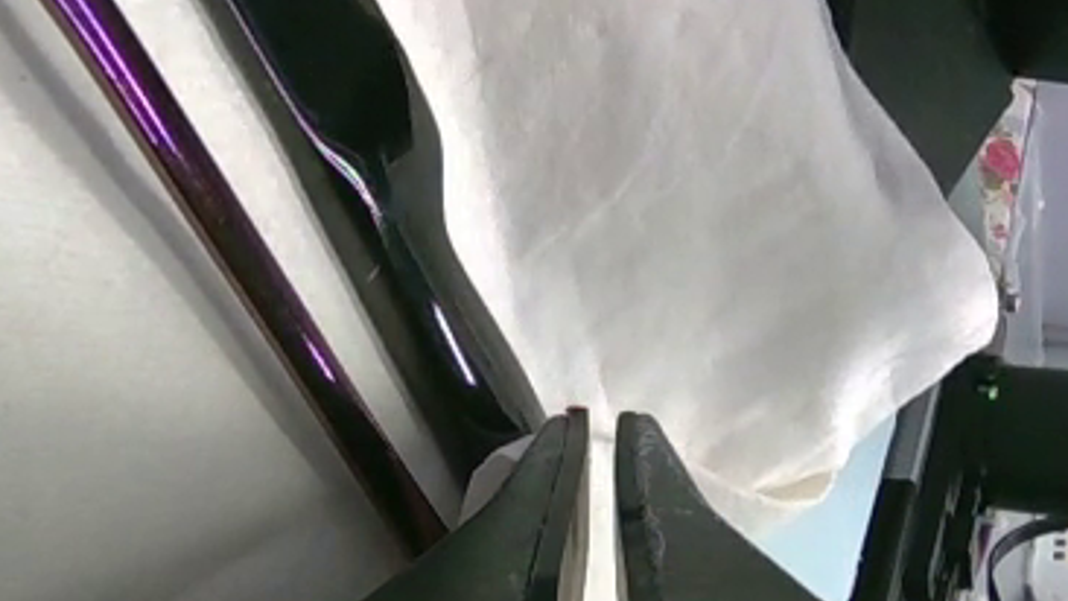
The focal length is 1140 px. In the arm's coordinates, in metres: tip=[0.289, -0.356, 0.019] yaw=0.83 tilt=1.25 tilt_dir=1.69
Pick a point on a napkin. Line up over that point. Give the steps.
Napkin: at (623, 62)
Spot straight below the gripper: (518, 432)
Error right in the image ≈ 0.014 m
Error up in the image ≈ 0.050 m
Image right, in the arm's axes = (cos(yaw), sin(yaw)) = (cos(0.83), sin(0.83)) = (0.675, 0.738)
Image up, in the arm's axes = (-sin(yaw), cos(yaw)) = (-0.738, 0.675)
Move = error right · image right + error up · image up = 0.014 · (0.675, 0.738) + 0.050 · (-0.738, 0.675) = (-0.027, 0.044) m
New position = tip + move = (0.289, -0.356) + (-0.027, 0.044) = (0.262, -0.312) m
Distance to move = √((-0.027)² + 0.044²) = 0.052 m
Already lined up (within 0.02 m)? 0.052 ≥ 0.02, so no
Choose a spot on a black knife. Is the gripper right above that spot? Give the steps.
Black knife: at (287, 4)
Spot straight below the gripper: (518, 432)
Error right in the image ≈ -0.045 m
Error up in the image ≈ 0.049 m
Image right, in the arm's axes = (cos(yaw), sin(yaw)) = (cos(0.83), sin(0.83)) = (0.675, 0.738)
Image up, in the arm's axes = (-sin(yaw), cos(yaw)) = (-0.738, 0.675)
Move = error right · image right + error up · image up = -0.045 · (0.675, 0.738) + 0.049 · (-0.738, 0.675) = (-0.067, 0.000) m
New position = tip + move = (0.289, -0.356) + (-0.067, 0.000) = (0.222, -0.356) m
Distance to move = √((-0.067)² + 0.000²) = 0.067 m
Lined up (within 0.02 m)? 0.067 ≥ 0.02, so no
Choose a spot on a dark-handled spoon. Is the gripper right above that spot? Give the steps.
Dark-handled spoon: at (141, 135)
Spot straight below the gripper: (518, 432)
Error right in the image ≈ -0.063 m
Error up in the image ≈ 0.036 m
Image right, in the arm's axes = (cos(yaw), sin(yaw)) = (cos(0.83), sin(0.83)) = (0.675, 0.738)
Image up, in the arm's axes = (-sin(yaw), cos(yaw)) = (-0.738, 0.675)
Move = error right · image right + error up · image up = -0.063 · (0.675, 0.738) + 0.036 · (-0.738, 0.675) = (-0.069, -0.022) m
New position = tip + move = (0.289, -0.356) + (-0.069, -0.022) = (0.220, -0.378) m
Distance to move = √((-0.069)² + (-0.022)²) = 0.072 m
Lined up (within 0.02 m)? 0.072 ≥ 0.02, so no
